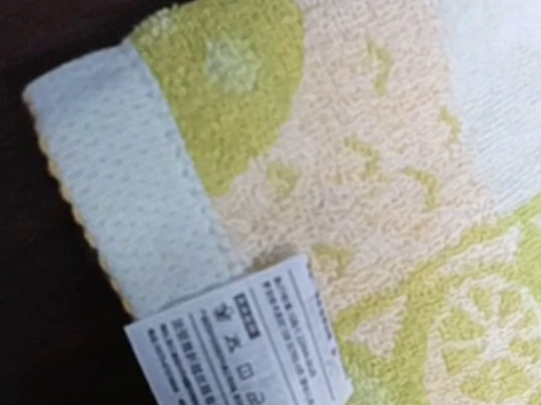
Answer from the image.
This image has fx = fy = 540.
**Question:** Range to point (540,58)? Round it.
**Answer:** 0.12 m

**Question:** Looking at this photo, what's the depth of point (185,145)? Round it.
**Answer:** 0.09 m

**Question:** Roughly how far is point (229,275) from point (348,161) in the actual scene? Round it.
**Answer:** 0.03 m

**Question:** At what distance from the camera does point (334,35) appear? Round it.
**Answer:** 0.10 m

